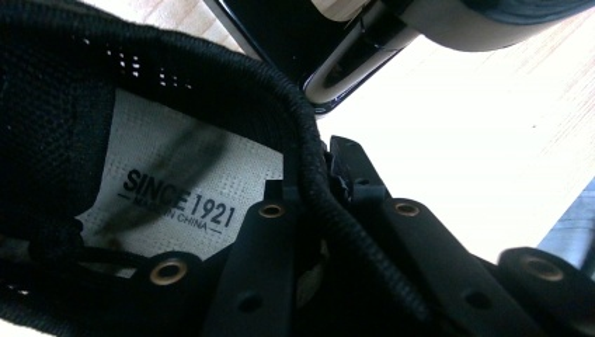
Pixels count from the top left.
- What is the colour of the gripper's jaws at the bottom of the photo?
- The gripper's jaws are black.
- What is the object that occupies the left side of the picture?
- The object on the left side is a shoe, seen from above with its interior visible.
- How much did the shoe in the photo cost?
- The price of the shoe cannot be determined from the photo.
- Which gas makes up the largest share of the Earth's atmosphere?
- Nitrogen makes up the largest share of the Earth's atmosphere.
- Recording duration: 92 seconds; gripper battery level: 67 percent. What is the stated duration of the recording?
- 92 seconds.
- camera to the insole label at column 174, row 204 distance pls
- 13.0 centimeters
- is the surface at column 59, row 216 behind the surface at column 546, row 176 depth-wise
(Y/N)
- N
